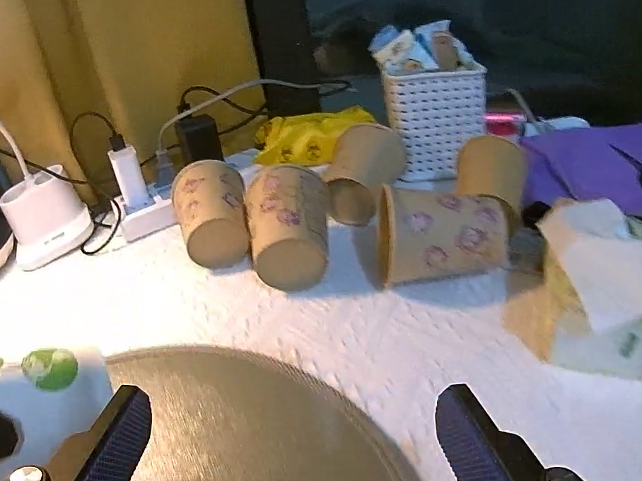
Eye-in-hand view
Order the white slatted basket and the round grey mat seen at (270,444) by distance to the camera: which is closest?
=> the round grey mat
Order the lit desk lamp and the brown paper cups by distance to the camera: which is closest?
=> the brown paper cups
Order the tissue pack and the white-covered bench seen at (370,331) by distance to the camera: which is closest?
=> the tissue pack
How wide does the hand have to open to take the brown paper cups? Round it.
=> 6 cm
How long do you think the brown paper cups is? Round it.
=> 10 cm
